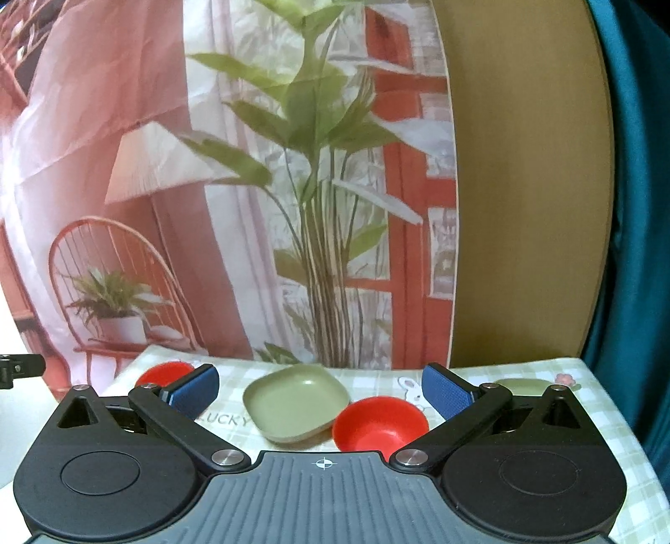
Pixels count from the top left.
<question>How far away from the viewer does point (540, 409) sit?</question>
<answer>6.6 centimeters</answer>
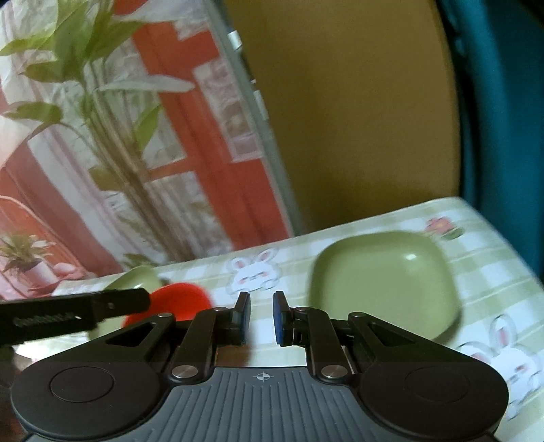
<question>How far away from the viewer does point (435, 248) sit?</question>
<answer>22.1 centimeters</answer>
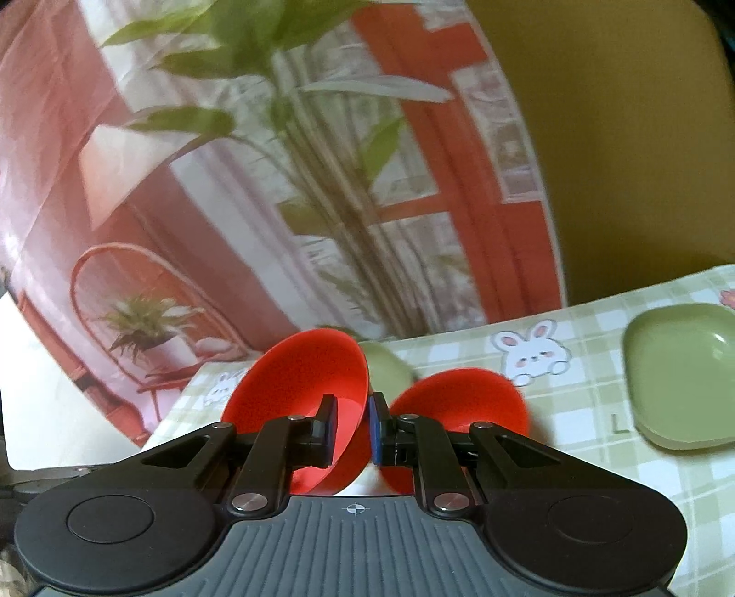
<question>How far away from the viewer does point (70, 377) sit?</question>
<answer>81.6 centimeters</answer>
